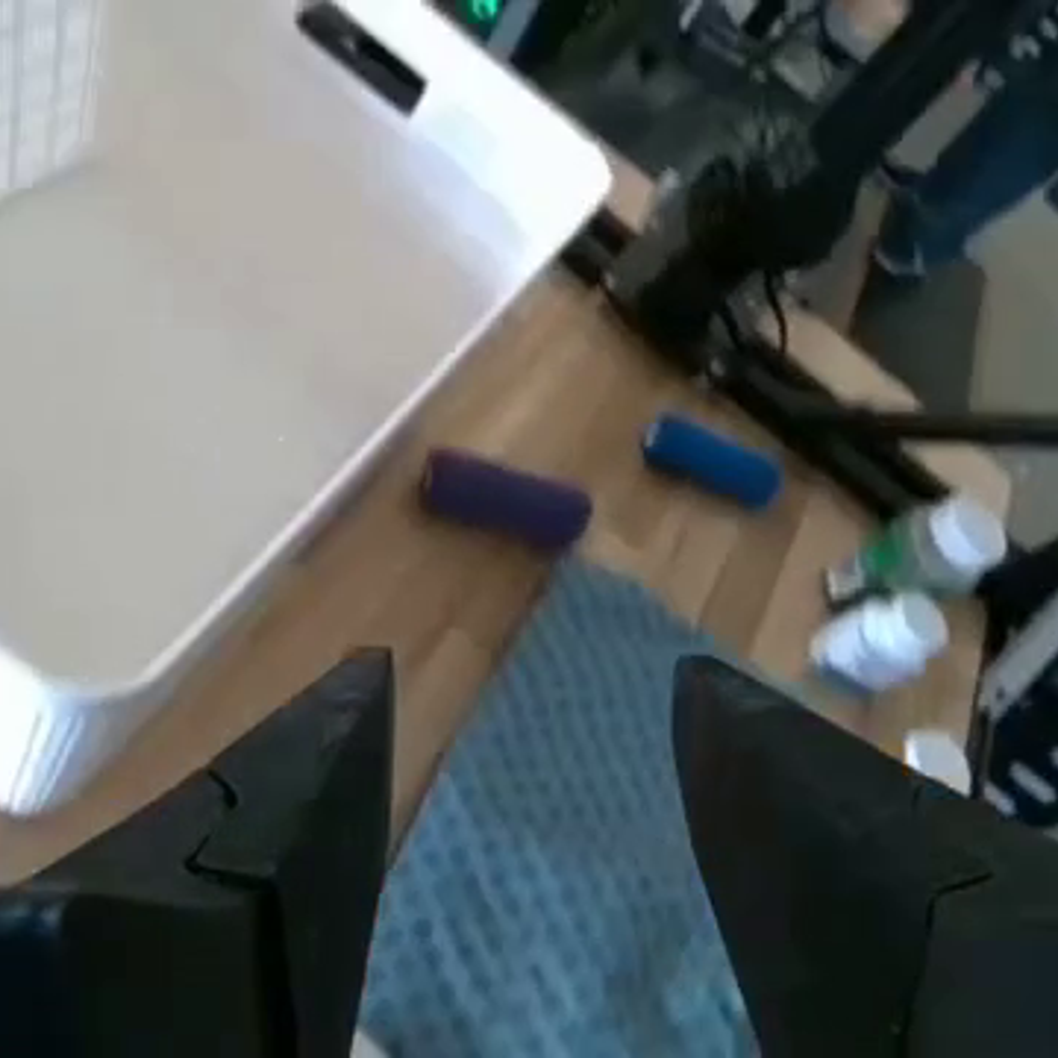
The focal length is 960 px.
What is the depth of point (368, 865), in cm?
9.1
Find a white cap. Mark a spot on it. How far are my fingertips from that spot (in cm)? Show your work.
Where the fingertips would meet: pixel (550, 704), depth ≈ 11.0 cm
White cap: pixel (962, 524), depth ≈ 62.8 cm
Ahead = object depth - fingertip depth = 62.8 - 11.0 = 51.8 cm
Right of the fingertips ≈ 32.2 cm
Down from the fingertips ≈ -2.8 cm
Total distance = sqrt(ahead^2 + right^2 + down^2) = sqrt(51.8^2 + 32.2^2 + (-2.8)^2) = 61.1 cm
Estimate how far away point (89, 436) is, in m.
0.508
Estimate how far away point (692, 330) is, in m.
0.755
